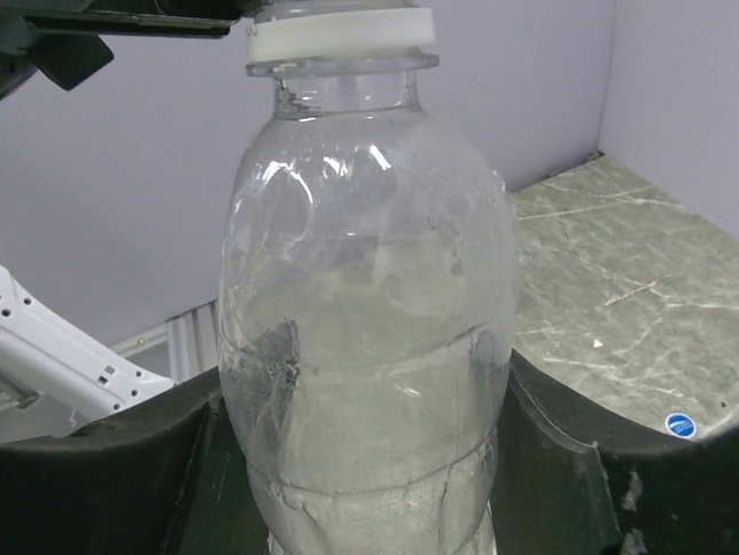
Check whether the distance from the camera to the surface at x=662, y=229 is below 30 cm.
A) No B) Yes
A
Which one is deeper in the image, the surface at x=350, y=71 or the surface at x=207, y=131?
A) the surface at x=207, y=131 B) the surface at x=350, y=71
A
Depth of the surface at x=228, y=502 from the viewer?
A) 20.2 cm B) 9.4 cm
B
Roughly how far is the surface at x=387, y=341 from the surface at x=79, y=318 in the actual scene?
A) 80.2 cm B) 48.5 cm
A
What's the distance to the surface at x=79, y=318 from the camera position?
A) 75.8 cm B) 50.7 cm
A
